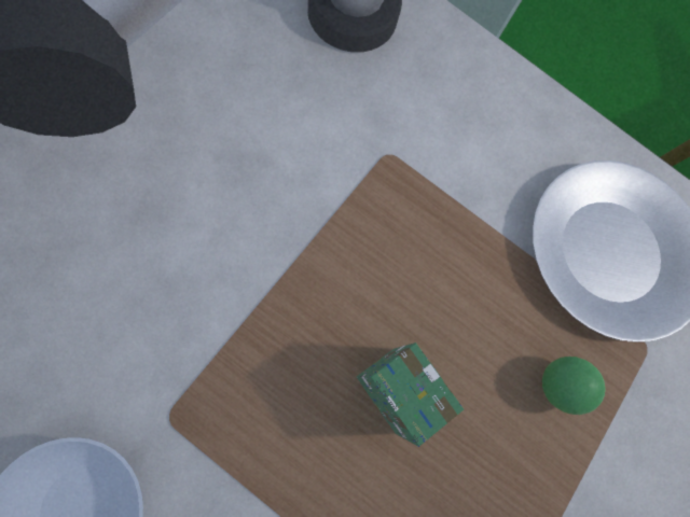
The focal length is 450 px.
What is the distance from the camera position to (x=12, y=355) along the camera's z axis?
0.432 m

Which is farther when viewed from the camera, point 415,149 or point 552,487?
point 415,149

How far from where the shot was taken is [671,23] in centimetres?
181.8

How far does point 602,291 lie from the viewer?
51.0 cm

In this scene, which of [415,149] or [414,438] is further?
[415,149]

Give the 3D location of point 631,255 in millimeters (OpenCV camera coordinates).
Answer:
(330, -3, 525)

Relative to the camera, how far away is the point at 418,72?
22.15 inches

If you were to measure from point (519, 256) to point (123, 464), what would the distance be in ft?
1.457

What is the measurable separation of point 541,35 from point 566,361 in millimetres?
1684

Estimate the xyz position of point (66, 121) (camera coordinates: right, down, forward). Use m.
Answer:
(-0.177, -0.087, 0.290)

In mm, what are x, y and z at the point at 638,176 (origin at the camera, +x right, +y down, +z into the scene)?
(346, -97, 536)

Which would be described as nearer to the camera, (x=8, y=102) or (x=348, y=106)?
(x=8, y=102)

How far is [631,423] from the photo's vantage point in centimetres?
48.2

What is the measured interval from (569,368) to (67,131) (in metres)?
0.463

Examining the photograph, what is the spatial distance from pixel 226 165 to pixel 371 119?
0.581 ft

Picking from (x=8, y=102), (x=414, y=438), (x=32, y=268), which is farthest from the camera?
(x=32, y=268)

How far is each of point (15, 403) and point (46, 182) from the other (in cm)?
22.1

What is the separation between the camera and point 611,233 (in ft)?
1.737

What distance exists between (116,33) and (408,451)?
0.419m

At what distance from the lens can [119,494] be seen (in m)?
0.409

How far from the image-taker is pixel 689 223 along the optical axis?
1.729 feet

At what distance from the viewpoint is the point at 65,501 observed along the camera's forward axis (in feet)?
1.324

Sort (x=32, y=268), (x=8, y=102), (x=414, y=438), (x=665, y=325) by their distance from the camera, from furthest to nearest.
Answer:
(x=665, y=325) > (x=32, y=268) > (x=414, y=438) > (x=8, y=102)
